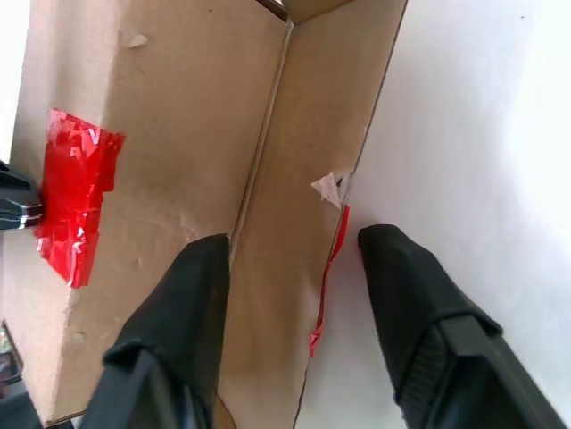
Depth of the point at <202, 165> from the viewer in cm?
Answer:
~10.5 cm
Would you say the point at <472, 82> sits under 16 cm away from the camera?
Answer:
yes
Judging from the image, how far is the point at <448, 44> from the point at <552, 152> in cm?
Answer:
~3.9 cm
the depth at the point at <448, 44> in cm?
Answer:
~9.5 cm
What is the depth value of the point at <65, 203> in cm?
Answer:
~8.8 cm
What is the direct line distance between the point at <567, 64> and the point at <195, 42> in cm?
Answer:
~9.0 cm
I need the actual distance from the point at <472, 82> to the point at <65, 203>, not the on-screen one. In cm, please.
Answer:
~11.0 cm
camera to the point at <567, 64> distance pls
In cm, please.
Answer:
~8.0 cm
